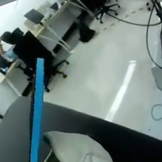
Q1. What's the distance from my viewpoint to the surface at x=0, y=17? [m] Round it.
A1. 2.61

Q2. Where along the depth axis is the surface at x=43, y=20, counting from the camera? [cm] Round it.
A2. 291

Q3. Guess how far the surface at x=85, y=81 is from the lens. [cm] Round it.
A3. 183

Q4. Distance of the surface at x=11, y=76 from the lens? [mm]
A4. 2585

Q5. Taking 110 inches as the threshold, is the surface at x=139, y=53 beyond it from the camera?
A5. no

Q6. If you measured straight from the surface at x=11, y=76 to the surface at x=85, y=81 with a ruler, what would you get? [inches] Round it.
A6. 65

